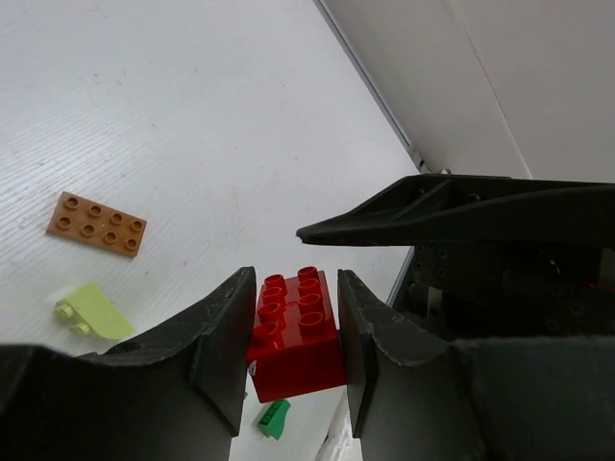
- Which is at less depth: the point at <320, 402> or the point at <102, 39>?
- the point at <102, 39>
- Need the farther of the point at <488, 89> and the point at <434, 180> from the camera.
- the point at <488, 89>
- Where along the depth axis is the point at <187, 105>, counting from the camera (metres)? A rough figure will do.
- approximately 0.37 m
